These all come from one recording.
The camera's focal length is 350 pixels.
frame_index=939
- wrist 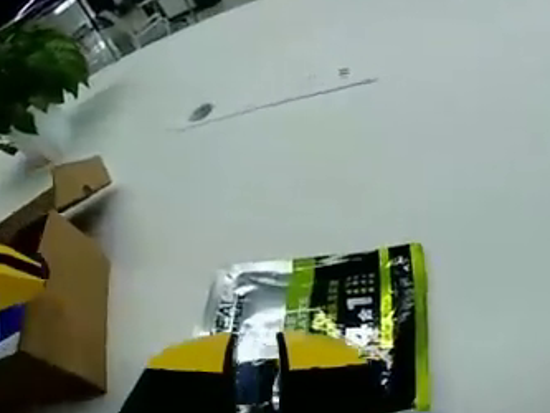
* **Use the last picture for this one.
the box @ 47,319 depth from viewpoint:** 21 cm
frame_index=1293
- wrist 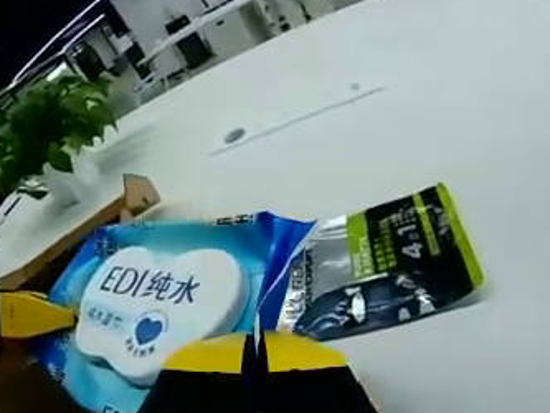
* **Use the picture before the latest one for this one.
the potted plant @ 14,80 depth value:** 51 cm
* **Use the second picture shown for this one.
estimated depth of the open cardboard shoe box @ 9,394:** 23 cm
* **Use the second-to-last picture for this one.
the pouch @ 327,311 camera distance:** 22 cm
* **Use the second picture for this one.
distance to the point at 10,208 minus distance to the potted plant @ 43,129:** 61 cm
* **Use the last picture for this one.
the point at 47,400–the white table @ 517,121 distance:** 55 cm
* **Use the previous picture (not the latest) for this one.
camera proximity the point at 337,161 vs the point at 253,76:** the point at 337,161
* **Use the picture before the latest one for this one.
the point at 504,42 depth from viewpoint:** 33 cm
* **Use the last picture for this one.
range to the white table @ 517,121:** 29 cm
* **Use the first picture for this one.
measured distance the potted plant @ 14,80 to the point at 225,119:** 47 cm
